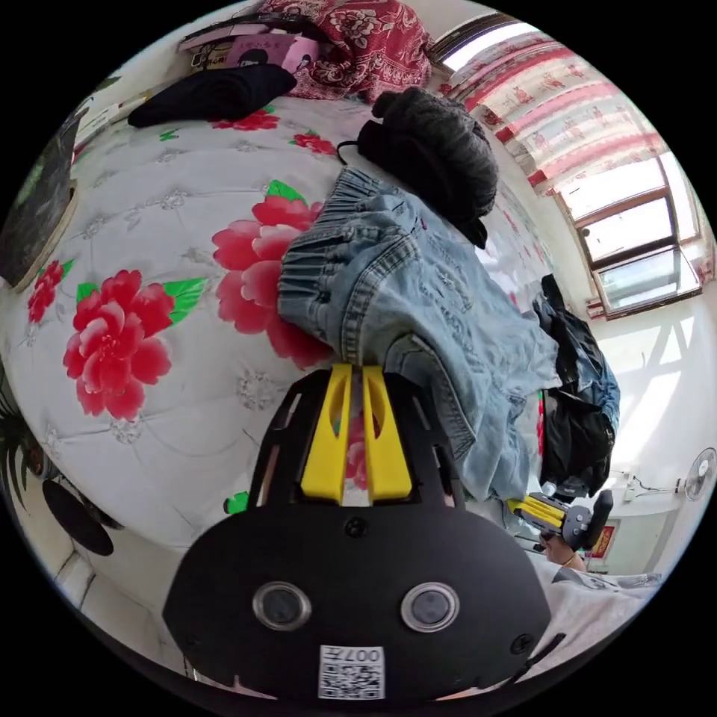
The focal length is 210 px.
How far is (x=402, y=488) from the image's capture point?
0.060 m

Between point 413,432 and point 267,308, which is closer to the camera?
point 413,432

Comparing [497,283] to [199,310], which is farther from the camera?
[497,283]

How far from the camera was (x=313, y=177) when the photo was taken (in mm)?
202

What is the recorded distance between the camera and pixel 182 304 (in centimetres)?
12.5

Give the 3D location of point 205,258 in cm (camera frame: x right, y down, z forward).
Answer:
(-13.3, -8.9, 13.7)

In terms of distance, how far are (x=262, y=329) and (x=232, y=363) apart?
1.39 inches

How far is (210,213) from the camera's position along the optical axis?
0.139 m

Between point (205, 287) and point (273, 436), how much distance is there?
0.141 metres

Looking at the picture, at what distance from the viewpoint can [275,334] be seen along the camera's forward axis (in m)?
0.160

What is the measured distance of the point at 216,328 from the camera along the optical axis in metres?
0.138

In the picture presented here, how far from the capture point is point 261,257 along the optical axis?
0.161 meters

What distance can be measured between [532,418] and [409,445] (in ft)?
1.757

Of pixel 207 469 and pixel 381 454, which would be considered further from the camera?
pixel 207 469

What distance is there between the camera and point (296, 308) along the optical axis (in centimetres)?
15.1

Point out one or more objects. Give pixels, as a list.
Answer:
- floral bed [172,210]

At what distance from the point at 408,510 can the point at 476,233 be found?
1.652 ft

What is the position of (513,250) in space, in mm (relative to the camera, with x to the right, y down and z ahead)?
(564, -416, 590)
